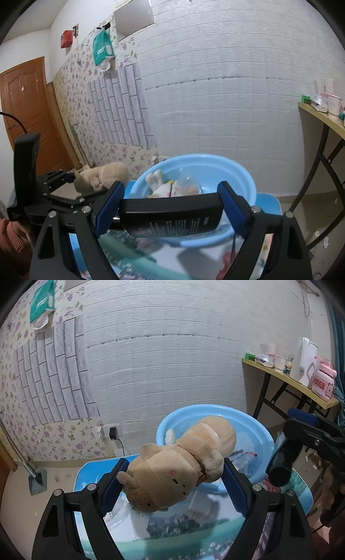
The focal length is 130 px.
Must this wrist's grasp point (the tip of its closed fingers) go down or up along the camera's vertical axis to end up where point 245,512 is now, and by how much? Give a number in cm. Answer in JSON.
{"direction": "down", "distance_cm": 1.9}

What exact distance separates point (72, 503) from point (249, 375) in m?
0.99

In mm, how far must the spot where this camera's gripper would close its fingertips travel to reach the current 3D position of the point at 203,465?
45

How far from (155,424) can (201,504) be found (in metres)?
0.65

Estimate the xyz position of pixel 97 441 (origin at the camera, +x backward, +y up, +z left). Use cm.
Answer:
(-79.0, -11.6, 51.3)

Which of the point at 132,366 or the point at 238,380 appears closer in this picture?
the point at 132,366

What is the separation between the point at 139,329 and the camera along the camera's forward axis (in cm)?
48.5

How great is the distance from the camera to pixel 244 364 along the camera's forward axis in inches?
27.64

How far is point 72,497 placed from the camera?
0.06 meters

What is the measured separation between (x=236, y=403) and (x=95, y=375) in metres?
0.92

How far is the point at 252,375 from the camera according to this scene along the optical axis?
0.76 metres

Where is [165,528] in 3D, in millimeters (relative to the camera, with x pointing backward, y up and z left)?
(-181, -187, 14)

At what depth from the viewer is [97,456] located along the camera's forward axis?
2.854 ft

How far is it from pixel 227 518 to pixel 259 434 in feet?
0.67

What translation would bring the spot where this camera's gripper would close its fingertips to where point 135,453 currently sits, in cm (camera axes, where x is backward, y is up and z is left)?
(-78.4, -17.7, 27.3)

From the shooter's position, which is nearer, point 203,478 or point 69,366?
point 203,478

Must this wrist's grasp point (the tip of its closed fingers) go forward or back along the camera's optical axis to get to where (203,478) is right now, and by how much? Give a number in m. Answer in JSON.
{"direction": "back", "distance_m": 0.037}

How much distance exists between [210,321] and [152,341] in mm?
326

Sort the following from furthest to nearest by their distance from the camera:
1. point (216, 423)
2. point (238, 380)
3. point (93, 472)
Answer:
point (238, 380)
point (93, 472)
point (216, 423)

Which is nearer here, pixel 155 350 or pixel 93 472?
pixel 93 472

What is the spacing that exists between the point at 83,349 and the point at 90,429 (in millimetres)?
491

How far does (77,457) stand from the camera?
2.717 feet

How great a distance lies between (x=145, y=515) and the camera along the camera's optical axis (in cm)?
20.2

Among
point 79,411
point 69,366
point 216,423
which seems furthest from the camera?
point 79,411

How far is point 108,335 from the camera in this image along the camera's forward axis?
46.1 centimetres

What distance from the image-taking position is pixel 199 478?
92 millimetres

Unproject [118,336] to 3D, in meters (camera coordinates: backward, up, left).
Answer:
(-0.480, 0.411, 0.256)
